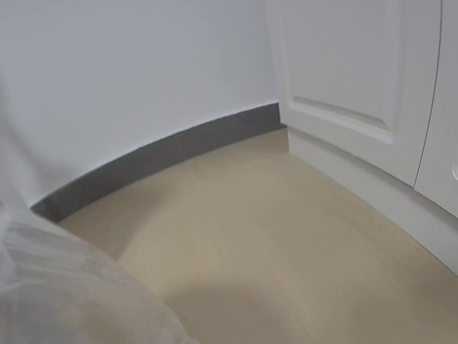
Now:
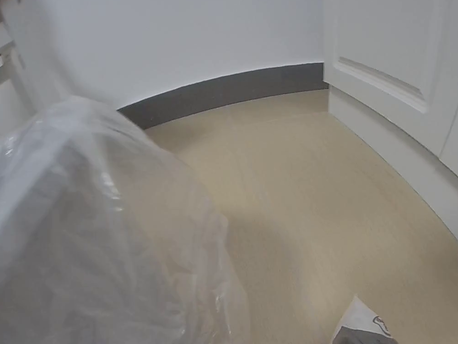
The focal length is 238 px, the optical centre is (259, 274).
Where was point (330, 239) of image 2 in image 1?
[316, 294]
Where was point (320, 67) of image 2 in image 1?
[275, 107]
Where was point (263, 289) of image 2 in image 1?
out of view
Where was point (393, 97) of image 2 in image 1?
[355, 131]
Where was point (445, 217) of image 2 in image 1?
[428, 245]
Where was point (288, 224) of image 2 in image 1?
[269, 284]
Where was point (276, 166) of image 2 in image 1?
[246, 220]
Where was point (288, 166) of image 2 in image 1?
[258, 218]
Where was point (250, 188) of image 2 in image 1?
[224, 250]
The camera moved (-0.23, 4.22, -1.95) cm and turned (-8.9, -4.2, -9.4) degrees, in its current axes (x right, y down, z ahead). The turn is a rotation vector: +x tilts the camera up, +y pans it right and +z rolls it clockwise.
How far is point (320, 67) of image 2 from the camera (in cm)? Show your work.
Same point in image 1: (275, 107)
Lens distortion: too large to triangulate
Depth ≈ 60.8 cm
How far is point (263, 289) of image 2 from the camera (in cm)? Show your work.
Same point in image 1: out of view, so can't triangulate
Depth ≈ 30.0 cm
